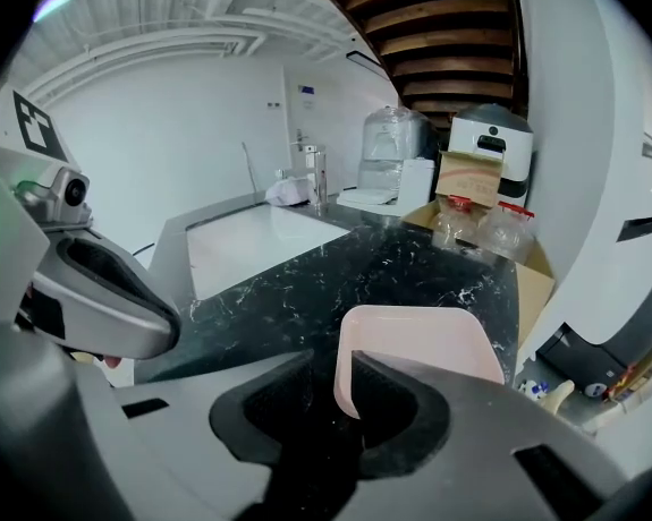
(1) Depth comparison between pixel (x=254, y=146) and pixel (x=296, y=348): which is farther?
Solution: pixel (x=254, y=146)
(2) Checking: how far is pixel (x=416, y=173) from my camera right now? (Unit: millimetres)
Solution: 843
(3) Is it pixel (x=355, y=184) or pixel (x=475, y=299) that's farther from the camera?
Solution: pixel (x=355, y=184)
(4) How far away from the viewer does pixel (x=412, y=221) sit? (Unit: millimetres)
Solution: 709
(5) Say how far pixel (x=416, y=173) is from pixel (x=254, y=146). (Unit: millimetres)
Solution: 2155
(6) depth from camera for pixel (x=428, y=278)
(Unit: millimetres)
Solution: 204
